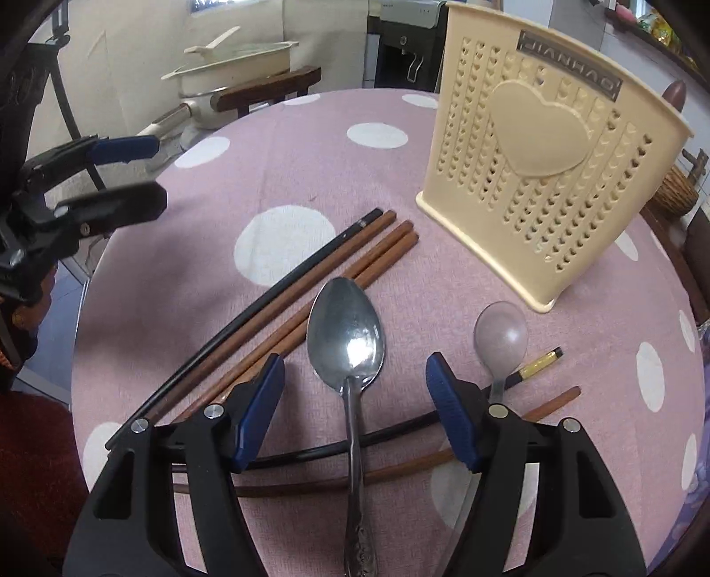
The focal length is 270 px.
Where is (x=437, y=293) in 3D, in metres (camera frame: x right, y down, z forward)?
(0.049, 0.003, 0.157)

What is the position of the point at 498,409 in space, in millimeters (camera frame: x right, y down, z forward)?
(47, 40, 74)

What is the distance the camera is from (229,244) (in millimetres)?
171

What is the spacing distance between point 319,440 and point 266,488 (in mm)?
35

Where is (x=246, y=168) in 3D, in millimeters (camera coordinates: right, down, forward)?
(-101, -111, 225)

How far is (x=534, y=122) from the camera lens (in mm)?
93

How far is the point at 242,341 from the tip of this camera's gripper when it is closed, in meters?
0.060

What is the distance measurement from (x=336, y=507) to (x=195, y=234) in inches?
7.68

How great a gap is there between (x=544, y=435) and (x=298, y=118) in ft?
1.235

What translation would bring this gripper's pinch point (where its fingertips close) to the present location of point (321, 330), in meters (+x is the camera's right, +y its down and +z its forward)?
(-0.017, -0.015, 0.002)

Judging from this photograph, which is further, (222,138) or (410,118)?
(410,118)

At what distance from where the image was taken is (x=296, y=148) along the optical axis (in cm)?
24.6

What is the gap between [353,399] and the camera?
117 millimetres

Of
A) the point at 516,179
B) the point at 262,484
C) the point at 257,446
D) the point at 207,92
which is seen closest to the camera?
the point at 257,446

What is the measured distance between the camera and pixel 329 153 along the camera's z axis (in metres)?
0.241

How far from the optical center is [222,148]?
0.251 meters

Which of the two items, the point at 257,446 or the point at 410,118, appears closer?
the point at 257,446

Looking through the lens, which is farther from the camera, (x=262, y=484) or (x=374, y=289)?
(x=374, y=289)

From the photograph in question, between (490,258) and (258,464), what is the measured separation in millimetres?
183

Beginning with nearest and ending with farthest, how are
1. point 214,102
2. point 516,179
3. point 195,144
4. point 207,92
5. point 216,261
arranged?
point 516,179 < point 216,261 < point 214,102 < point 207,92 < point 195,144

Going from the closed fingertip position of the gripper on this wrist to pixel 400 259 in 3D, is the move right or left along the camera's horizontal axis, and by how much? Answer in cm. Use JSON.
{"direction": "right", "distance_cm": 2.8}

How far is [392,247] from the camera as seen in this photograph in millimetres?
169

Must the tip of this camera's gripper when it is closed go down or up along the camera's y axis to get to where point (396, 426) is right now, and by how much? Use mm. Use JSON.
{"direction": "down", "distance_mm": 27}

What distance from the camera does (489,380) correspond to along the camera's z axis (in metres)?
0.127

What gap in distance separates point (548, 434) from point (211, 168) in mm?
312

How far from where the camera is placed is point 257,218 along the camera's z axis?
185mm

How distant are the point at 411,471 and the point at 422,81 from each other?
90.1cm
